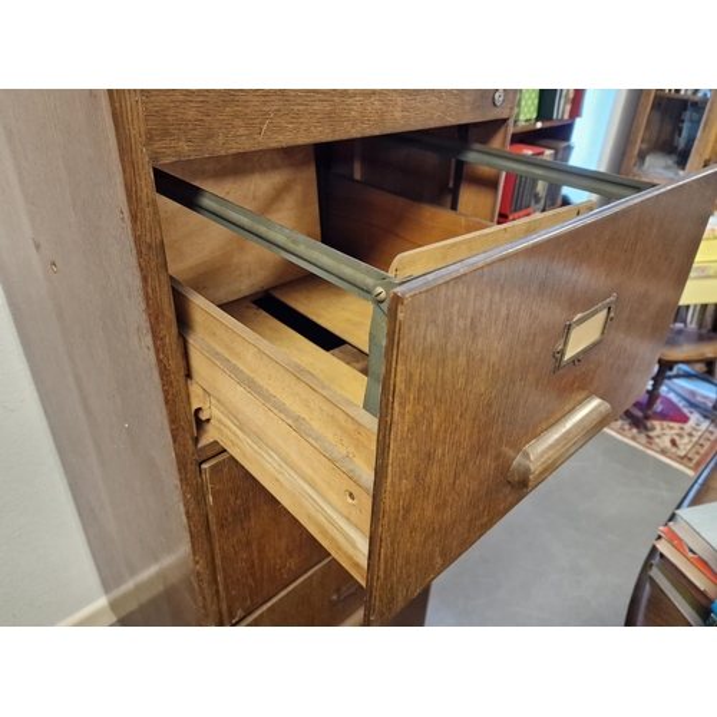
farther from lens, the spot at [413, 309] or the brass label holder @ [584, 333]: the brass label holder @ [584, 333]
the brass label holder @ [584, 333] / the spot at [136, 134] distance: 33.5 centimetres
the spot at [136, 134] z-depth: 58.4 centimetres
straight-line distance the spot at [145, 304] to the spot at [413, 309]: 24.1 centimetres
